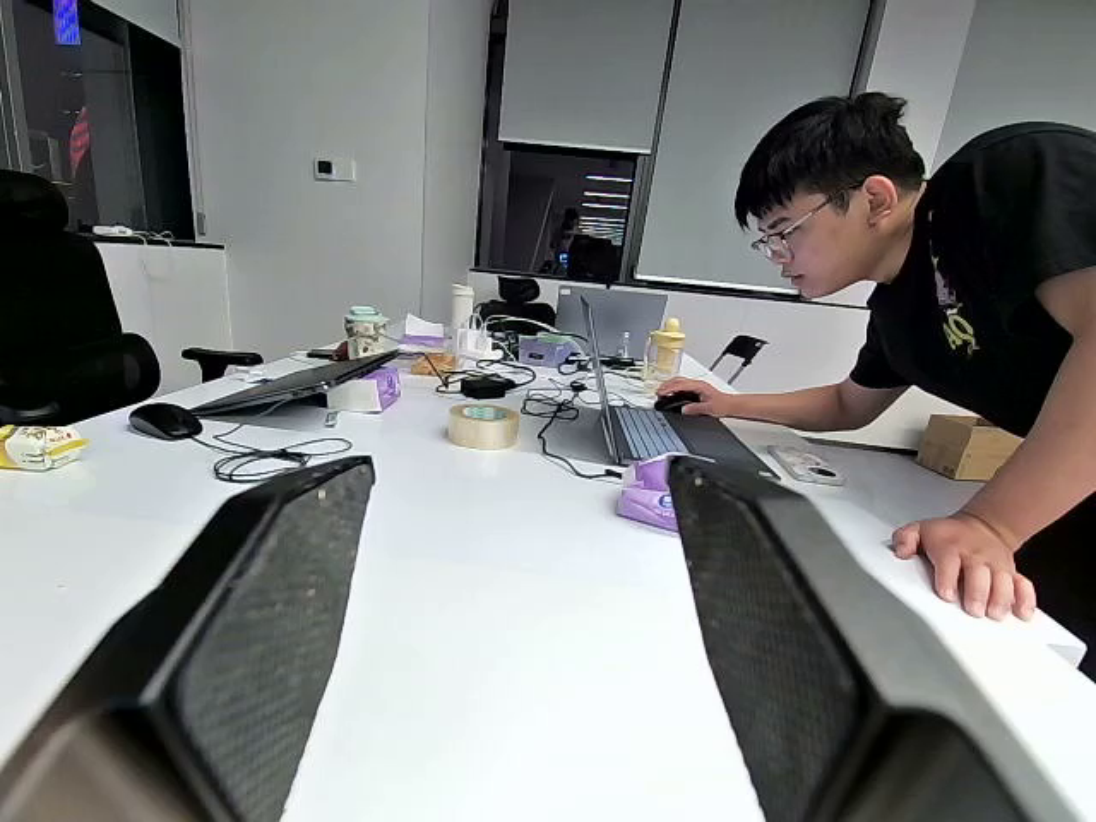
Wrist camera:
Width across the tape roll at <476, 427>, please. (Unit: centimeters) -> Just about 10.3 cm.
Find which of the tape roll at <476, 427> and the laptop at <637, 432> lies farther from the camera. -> The laptop, by depth.
